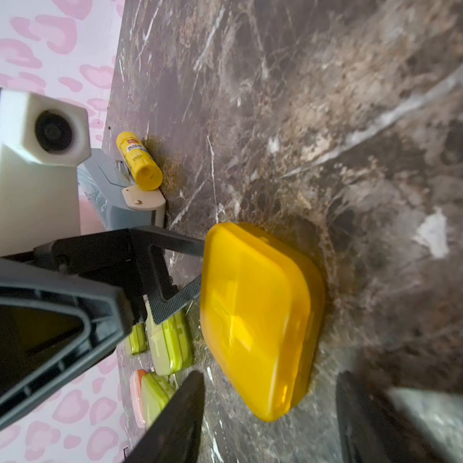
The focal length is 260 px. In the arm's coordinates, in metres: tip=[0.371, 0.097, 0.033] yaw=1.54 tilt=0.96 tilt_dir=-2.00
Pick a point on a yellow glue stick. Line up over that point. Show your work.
Yellow glue stick: pixel (146, 171)
Spot straight below the gripper: (294, 371)
Gap right in the image ≈ -0.202 m
Gap up in the image ≈ 0.084 m
Image right, in the arm's axes = (cos(yaw), sin(yaw)) = (cos(1.54), sin(1.54)) = (0.031, 1.000)
Image up, in the arm's axes = (-sin(yaw), cos(yaw)) = (-1.000, 0.031)
Move = gap right × image right + gap up × image up = -0.202 × (0.031, 1.000) + 0.084 × (-1.000, 0.031) = (-0.090, -0.199) m
New position = tip + move = (0.371, 0.097) + (-0.090, -0.199) = (0.281, -0.102) m
Distance to move = √((-0.090)² + (-0.199)²) = 0.218 m
Lined up already (within 0.02 m)? 0.218 ≥ 0.02, so no
